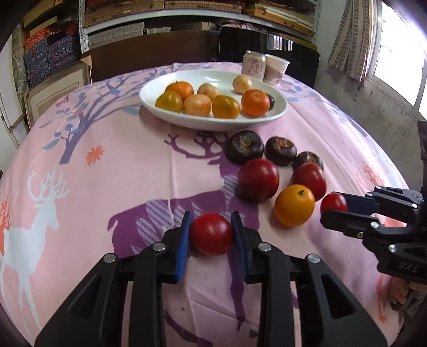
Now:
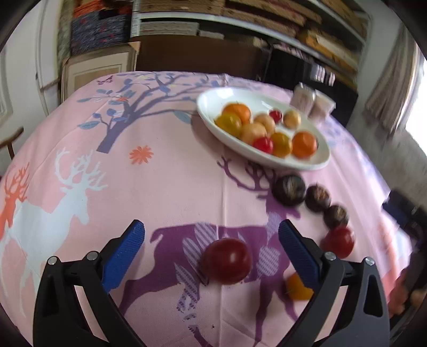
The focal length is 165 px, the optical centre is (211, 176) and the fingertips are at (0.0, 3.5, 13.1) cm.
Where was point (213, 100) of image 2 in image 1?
[155, 87]
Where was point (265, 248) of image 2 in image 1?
[225, 213]
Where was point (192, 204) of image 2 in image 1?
[142, 185]
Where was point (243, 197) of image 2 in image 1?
[193, 167]
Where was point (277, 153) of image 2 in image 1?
[223, 115]
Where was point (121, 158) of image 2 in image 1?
[79, 164]
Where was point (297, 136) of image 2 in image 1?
[245, 95]
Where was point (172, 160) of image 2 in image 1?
[122, 151]
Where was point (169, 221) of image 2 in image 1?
[122, 207]
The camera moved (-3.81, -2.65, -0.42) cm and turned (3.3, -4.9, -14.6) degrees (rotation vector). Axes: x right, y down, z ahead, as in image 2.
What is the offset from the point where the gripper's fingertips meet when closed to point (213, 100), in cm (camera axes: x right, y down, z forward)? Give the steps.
In image 1: (155, 87)
Lens distortion: too large to triangulate
Depth by eye ≈ 29.4 cm
Right of the camera ≈ 0.4 cm
Down from the camera ≈ -14.5 cm
From the fingertips = (right, down, depth) - fingertips = (0.4, -14.5, 29.4) - (0.0, 3.5, 13.1) = (0.4, -18.0, 16.3) cm
Between the fingers? no
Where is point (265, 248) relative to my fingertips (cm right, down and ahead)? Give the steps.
In image 1: (225, 213)
Lens distortion: too large to triangulate
Depth by eye ≈ 14.3 cm
Right of the camera ≈ 5.3 cm
Down from the camera ≈ 7.1 cm
From the fingertips = (right, down, depth) - fingertips = (5.3, 7.1, 14.3) - (0.0, 3.5, 13.1) = (5.3, 3.6, 1.2) cm
Between the fingers? no
